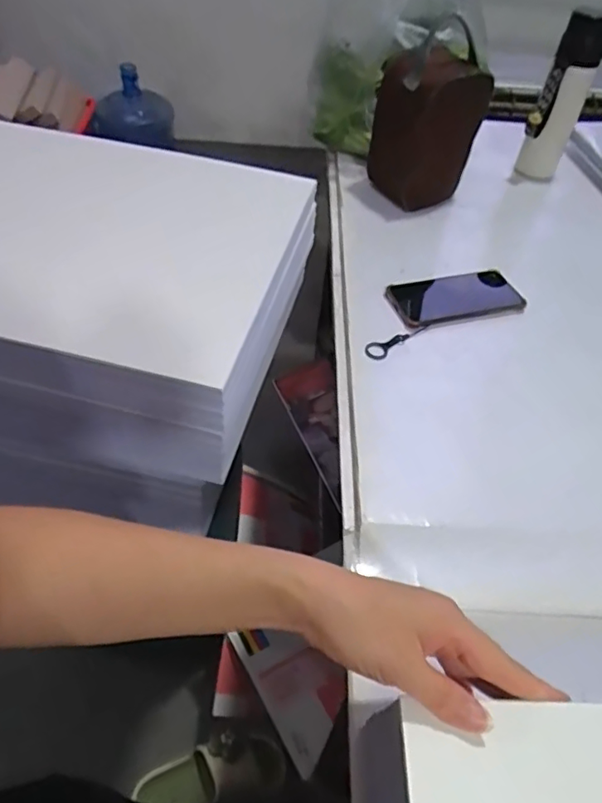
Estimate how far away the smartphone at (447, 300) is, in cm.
74.4
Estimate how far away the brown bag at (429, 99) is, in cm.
85.7
